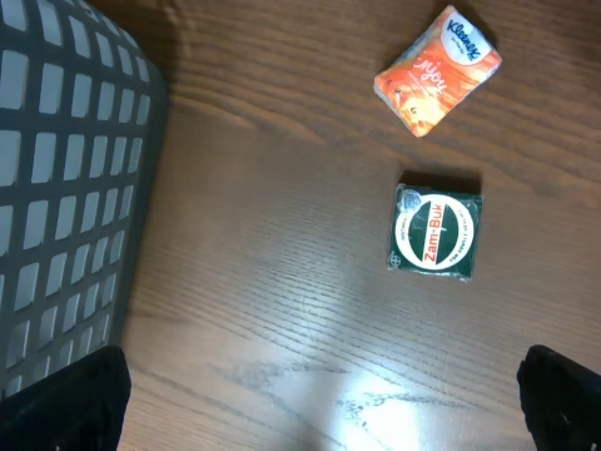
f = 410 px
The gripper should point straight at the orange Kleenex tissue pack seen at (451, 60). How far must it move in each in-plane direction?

0.088 metres to the right, 0.052 metres up.

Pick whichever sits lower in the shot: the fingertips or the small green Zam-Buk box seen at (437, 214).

The fingertips.

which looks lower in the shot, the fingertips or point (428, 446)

Point (428, 446).

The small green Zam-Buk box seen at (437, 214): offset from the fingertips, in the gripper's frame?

0.085 metres to the right, 0.050 metres down, 0.197 metres forward.

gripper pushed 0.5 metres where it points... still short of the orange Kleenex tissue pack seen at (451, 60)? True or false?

False.

